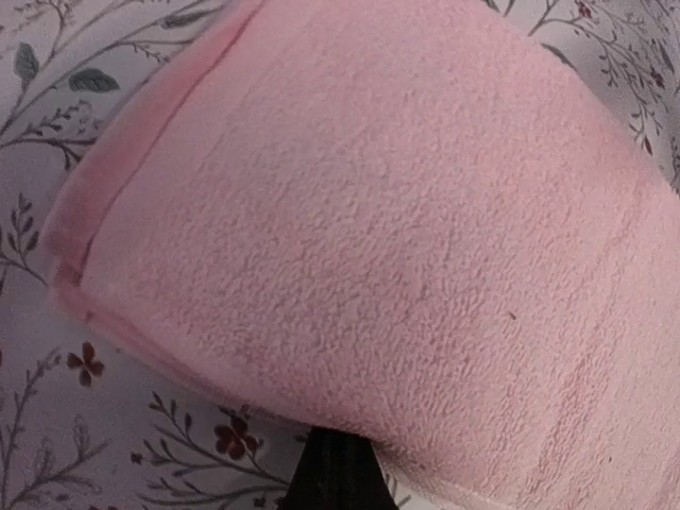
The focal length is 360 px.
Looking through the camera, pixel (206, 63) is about 104 millimeters away.
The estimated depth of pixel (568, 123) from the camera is 122 millimeters.
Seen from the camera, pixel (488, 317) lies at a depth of 100 millimeters.
